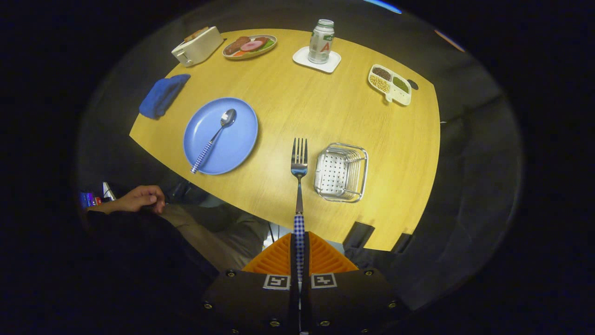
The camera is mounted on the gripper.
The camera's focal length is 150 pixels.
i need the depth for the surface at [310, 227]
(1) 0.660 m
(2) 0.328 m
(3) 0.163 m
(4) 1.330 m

2

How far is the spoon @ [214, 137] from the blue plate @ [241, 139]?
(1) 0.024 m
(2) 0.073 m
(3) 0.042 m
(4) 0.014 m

2

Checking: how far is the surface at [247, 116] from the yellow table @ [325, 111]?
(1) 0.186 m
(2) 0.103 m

1

